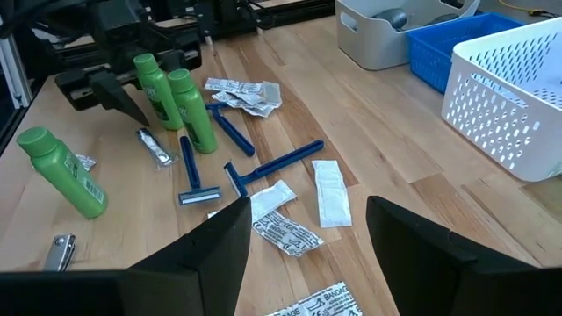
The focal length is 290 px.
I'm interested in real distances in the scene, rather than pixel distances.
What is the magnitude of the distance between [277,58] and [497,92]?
0.346 m

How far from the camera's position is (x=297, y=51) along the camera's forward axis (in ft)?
1.714

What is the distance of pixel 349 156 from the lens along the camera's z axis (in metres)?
0.320

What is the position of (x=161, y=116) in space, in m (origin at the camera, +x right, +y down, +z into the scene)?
(-0.164, -0.054, 0.370)

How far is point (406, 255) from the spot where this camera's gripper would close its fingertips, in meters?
0.039

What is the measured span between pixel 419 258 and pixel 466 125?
0.981ft

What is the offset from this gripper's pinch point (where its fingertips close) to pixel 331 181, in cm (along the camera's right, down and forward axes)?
(3.5, 0.6, 18.3)

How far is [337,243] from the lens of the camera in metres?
0.247

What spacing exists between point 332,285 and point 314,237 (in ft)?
0.128

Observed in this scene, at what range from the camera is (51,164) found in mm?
235

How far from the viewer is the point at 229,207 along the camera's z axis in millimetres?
94

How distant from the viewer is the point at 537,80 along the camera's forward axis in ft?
1.226

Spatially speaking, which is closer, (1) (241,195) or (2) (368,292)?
(2) (368,292)

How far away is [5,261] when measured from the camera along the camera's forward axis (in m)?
0.259

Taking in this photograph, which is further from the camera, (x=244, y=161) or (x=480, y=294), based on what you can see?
(x=244, y=161)

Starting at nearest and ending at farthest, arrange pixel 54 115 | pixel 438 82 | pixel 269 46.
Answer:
pixel 438 82, pixel 54 115, pixel 269 46

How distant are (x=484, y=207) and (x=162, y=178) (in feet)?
1.078

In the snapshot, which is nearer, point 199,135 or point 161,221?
point 161,221

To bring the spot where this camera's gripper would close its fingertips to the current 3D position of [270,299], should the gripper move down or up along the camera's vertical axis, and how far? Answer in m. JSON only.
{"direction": "down", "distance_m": 0.091}

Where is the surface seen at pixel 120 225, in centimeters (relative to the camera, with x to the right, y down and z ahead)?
(-16.3, 6.7, 27.8)

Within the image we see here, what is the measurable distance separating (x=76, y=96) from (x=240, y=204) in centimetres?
36.6

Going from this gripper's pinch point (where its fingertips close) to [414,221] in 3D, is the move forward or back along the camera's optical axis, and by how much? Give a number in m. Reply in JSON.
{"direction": "back", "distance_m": 0.028}

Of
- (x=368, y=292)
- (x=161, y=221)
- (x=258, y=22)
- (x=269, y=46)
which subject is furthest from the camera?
(x=258, y=22)

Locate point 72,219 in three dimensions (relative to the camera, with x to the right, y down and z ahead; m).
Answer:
(-0.219, 0.064, 0.287)

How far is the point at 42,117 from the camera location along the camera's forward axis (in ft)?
1.418

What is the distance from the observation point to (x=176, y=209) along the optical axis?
0.941 ft

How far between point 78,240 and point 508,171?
42.7cm
